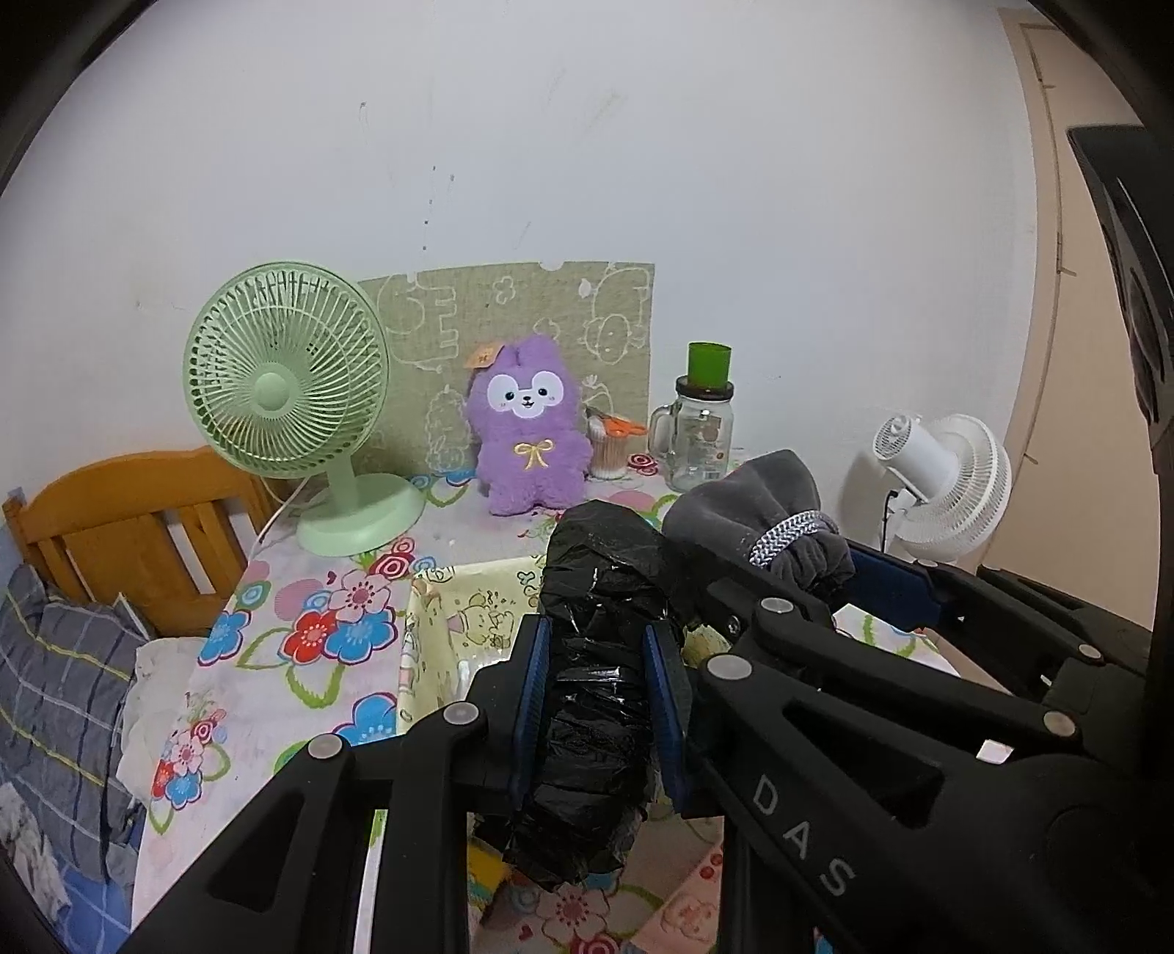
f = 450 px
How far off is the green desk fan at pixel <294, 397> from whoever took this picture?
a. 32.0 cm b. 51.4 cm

a.

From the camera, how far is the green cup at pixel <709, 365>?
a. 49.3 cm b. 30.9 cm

a.

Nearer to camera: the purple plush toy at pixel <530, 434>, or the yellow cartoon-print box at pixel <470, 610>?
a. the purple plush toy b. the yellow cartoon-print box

b.

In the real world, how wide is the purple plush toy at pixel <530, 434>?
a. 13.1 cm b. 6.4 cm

a.

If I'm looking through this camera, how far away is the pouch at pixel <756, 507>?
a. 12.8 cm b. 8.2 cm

a.

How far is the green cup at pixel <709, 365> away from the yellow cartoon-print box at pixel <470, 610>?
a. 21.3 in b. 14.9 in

b.

